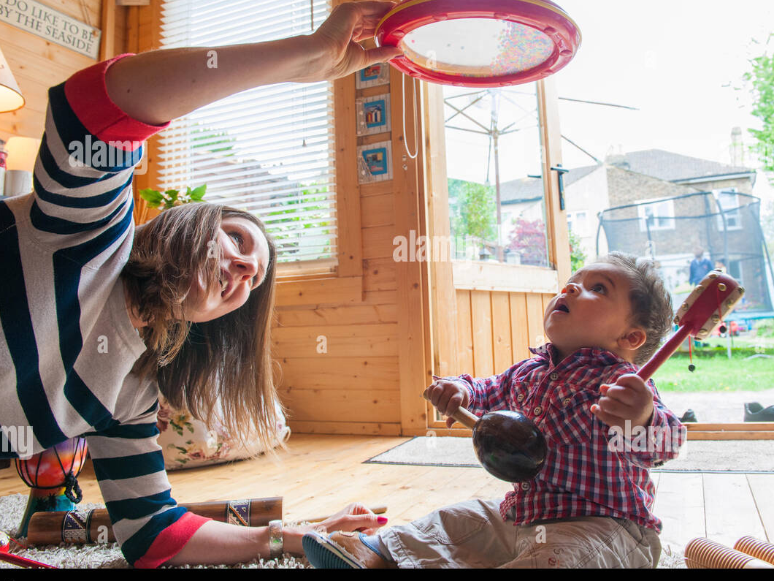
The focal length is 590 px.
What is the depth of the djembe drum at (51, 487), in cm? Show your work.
Edge pixels: (84, 439), (16, 537)
Actual size ~ 27.8 cm
Size in pixels = sqrt((84 - 16)**2 + (537 - 439)**2) = 119 px
Distance from the camera = focal length * actual size / size in pixels = 590 * 27.8 / 119 = 137.8 cm
